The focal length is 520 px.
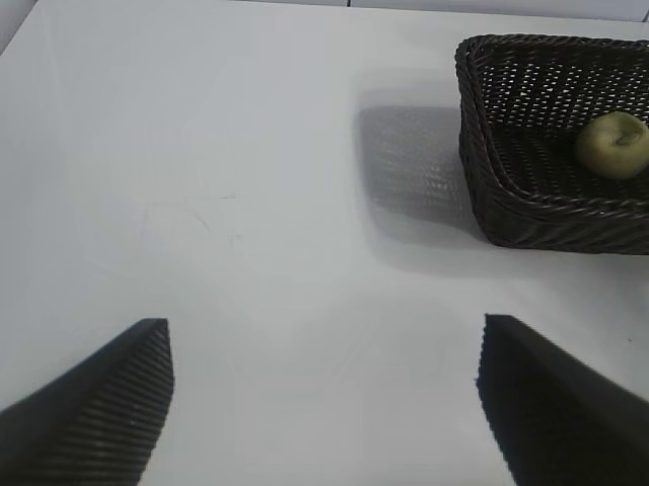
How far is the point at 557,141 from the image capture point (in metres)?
0.51

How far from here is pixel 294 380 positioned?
13.37 inches

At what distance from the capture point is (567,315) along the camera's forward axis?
0.38 m

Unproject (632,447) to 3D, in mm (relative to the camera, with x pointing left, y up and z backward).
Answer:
(-40, -29, -70)

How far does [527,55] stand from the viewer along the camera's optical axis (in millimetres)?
467

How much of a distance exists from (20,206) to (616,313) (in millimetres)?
457

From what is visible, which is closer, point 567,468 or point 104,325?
point 567,468

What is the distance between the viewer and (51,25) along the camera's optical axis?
560 mm

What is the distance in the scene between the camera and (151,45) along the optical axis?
1.805ft

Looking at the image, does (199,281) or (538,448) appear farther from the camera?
(199,281)

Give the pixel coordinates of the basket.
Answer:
[487,152]

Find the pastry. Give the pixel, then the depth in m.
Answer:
[614,145], 0.467 m

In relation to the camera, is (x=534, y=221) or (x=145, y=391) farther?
(x=534, y=221)

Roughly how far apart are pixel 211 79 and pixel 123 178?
0.15 meters

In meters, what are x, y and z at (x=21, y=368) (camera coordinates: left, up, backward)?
(0.196, -0.088, -0.335)

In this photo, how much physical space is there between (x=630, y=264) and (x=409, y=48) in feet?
1.06

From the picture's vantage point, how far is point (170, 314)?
362mm

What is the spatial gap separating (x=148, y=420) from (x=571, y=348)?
332mm

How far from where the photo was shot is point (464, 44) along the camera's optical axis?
454mm
